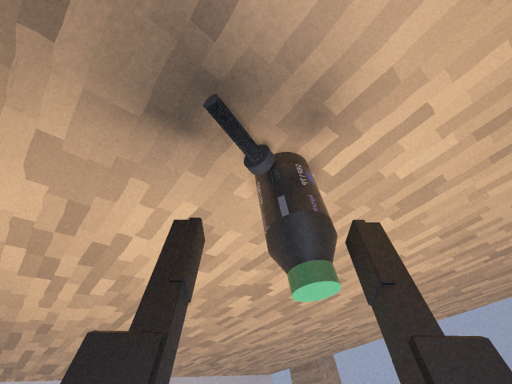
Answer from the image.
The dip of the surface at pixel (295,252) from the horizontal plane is 62 deg.
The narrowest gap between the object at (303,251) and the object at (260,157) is 0.5 cm.
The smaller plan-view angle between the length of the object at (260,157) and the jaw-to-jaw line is 57 deg.
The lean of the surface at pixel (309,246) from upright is 28 deg.
